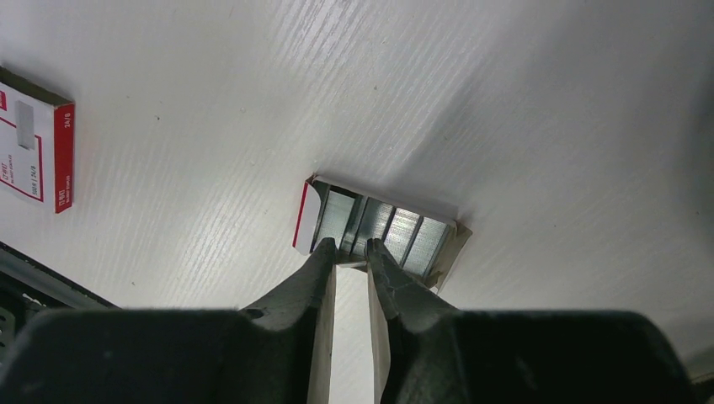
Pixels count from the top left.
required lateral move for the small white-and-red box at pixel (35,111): left
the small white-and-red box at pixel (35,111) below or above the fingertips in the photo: above
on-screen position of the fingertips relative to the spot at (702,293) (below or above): above
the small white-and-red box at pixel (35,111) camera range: 6.7 inches
